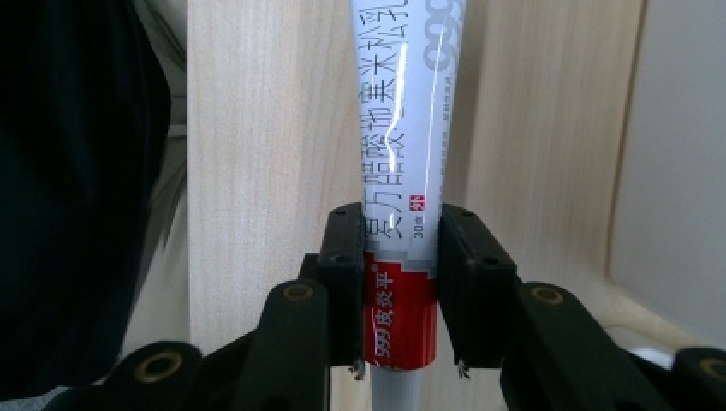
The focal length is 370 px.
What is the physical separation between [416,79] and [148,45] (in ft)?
0.682

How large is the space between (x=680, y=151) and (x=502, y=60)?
0.069 meters

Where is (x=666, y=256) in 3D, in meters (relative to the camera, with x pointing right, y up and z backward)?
(0.105, -0.017, -0.127)

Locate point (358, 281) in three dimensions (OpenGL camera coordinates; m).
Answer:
(-0.001, -0.016, -0.076)

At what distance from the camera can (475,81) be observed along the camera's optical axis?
0.483ft

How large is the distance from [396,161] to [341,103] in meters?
0.069

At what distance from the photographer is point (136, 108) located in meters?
0.213

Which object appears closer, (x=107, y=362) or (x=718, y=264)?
(x=718, y=264)

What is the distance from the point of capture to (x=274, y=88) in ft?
0.484

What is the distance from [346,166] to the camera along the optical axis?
15.1cm

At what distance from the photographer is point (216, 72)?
0.483 feet

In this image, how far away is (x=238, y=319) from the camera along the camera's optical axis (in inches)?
6.26

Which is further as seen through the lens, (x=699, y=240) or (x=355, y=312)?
(x=699, y=240)

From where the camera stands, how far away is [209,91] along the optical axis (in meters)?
0.148

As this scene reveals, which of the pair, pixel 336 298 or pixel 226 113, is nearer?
pixel 336 298

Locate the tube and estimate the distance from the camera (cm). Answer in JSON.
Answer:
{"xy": [403, 172], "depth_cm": 8.8}

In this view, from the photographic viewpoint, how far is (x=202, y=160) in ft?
0.496

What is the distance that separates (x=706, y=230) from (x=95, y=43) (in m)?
0.281
